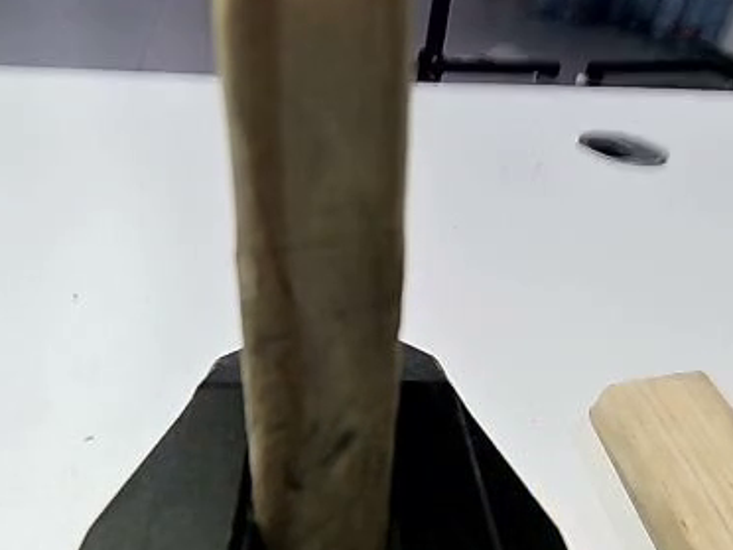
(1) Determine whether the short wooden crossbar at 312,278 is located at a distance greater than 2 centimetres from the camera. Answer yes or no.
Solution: yes
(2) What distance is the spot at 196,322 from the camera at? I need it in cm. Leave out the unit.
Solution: 23.7
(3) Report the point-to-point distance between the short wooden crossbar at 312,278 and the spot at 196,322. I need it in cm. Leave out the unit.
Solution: 19.7
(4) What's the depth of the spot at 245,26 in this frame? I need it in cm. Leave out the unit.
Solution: 4.5
